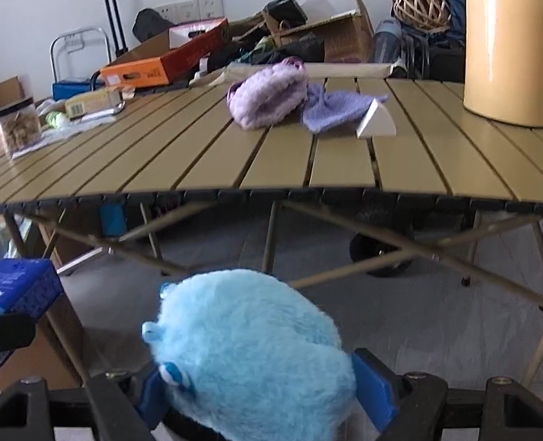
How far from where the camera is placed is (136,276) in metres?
1.088

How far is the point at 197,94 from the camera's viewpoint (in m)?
0.761

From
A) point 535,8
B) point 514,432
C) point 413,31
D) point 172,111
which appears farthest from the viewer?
point 413,31

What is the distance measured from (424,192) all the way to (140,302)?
862mm

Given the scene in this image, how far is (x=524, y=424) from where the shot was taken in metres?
0.066

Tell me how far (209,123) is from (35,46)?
1.406 m

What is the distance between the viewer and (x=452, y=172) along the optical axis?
325mm

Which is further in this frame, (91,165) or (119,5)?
(119,5)

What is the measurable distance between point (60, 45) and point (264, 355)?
1719 mm

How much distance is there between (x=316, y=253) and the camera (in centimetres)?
109.5

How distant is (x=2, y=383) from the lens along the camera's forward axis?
2.148 feet

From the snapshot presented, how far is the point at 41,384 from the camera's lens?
0.078 metres

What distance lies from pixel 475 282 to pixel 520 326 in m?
0.184

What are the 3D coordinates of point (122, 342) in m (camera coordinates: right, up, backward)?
(-0.358, -0.286, -0.854)

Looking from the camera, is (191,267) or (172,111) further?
(191,267)

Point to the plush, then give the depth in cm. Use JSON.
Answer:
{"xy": [251, 357], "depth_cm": 11.0}

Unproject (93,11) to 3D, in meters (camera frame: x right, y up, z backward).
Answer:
(-0.698, 0.850, -1.277)

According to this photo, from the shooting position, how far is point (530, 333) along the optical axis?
28.77 inches
